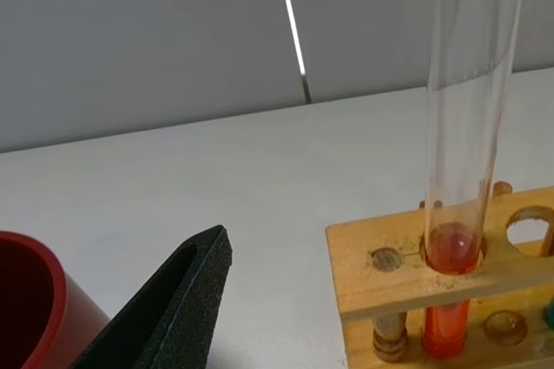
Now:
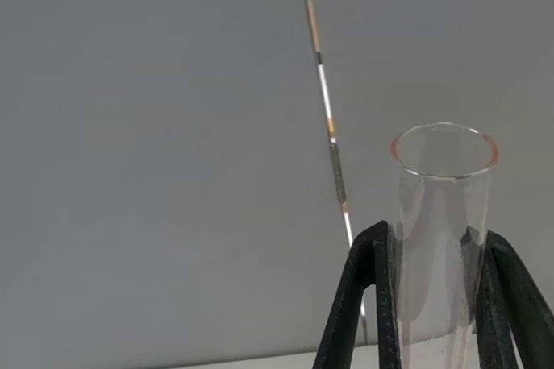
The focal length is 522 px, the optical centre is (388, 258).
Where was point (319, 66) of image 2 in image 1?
out of view
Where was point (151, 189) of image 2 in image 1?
out of view
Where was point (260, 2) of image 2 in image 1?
out of view
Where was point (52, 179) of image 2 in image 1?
out of view
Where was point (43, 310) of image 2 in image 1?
out of view
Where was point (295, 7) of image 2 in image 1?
out of view
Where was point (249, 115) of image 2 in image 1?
out of view
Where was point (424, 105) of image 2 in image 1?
out of view
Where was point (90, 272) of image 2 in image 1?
out of view
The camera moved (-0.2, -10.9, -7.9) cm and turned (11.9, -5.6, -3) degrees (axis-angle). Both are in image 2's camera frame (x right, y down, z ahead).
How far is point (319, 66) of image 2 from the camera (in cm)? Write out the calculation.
Match in image 1: out of view, so can't triangulate
Estimated depth ~ 29.4 cm
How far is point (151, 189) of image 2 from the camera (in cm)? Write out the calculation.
Match in image 1: out of view, so can't triangulate
Estimated depth ~ 34.0 cm
